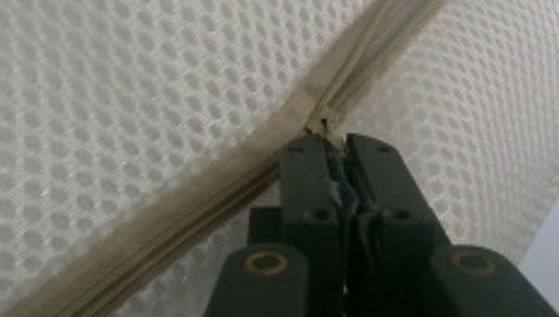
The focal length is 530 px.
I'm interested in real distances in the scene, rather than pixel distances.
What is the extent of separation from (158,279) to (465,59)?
103 millimetres

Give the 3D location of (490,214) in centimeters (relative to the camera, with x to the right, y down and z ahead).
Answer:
(5.6, 1.5, 13.7)

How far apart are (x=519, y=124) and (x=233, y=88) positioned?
89mm

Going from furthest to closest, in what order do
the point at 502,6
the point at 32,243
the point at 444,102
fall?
the point at 502,6, the point at 444,102, the point at 32,243

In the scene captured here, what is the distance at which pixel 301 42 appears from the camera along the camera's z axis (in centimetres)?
12.0

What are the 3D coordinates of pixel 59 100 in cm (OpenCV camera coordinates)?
(-4.0, -1.0, 9.5)

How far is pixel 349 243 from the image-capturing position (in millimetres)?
79

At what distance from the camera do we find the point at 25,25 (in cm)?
9.4

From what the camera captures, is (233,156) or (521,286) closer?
(521,286)

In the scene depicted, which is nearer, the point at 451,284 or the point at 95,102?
the point at 451,284

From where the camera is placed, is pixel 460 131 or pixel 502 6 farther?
pixel 502 6

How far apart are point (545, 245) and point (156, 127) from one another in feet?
0.406

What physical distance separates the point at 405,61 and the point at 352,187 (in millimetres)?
60

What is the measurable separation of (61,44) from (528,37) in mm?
136

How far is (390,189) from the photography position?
78mm

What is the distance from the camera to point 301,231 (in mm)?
72

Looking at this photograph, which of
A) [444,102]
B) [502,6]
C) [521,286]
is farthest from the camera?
[502,6]

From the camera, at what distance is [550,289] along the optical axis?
157mm

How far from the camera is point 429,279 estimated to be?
2.62 inches

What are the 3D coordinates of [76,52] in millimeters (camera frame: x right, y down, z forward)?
(-38, -20, 98)

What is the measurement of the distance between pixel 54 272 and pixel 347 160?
5.0 centimetres

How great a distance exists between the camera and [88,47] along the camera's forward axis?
9.9cm

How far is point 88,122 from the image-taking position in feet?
0.318
